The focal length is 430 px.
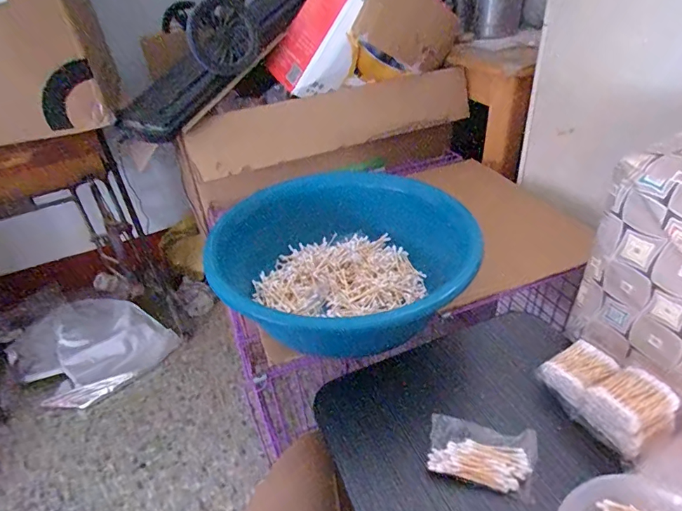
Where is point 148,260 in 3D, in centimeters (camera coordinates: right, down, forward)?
(-62.2, 1.7, 137.9)

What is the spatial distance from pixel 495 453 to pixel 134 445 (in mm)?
906

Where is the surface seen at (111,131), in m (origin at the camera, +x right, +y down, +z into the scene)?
(-0.442, -0.239, 0.824)

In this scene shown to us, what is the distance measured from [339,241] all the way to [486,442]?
43.1 cm

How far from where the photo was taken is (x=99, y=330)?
1219mm

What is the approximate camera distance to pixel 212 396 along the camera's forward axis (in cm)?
114.8

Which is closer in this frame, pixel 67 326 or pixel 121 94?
pixel 121 94

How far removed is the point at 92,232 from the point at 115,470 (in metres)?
0.656

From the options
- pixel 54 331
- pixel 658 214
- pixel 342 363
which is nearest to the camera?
pixel 658 214

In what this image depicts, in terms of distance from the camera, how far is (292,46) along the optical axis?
38.75 inches

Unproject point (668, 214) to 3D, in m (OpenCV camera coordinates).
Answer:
(0.338, -0.042, 0.442)

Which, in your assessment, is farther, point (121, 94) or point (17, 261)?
point (17, 261)

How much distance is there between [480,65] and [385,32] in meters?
0.283

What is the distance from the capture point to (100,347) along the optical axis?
3.948 ft

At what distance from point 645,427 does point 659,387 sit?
0.047 metres

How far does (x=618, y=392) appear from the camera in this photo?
18.91 inches

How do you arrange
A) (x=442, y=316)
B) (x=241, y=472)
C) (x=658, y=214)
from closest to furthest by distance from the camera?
(x=658, y=214) → (x=442, y=316) → (x=241, y=472)

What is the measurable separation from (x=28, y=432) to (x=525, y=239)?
1.304 m

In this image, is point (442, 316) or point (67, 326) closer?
point (442, 316)

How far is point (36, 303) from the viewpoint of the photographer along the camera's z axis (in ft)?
4.500

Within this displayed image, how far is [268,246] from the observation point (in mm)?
741

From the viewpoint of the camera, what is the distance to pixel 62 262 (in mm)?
1313

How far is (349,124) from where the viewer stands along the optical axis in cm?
110.3
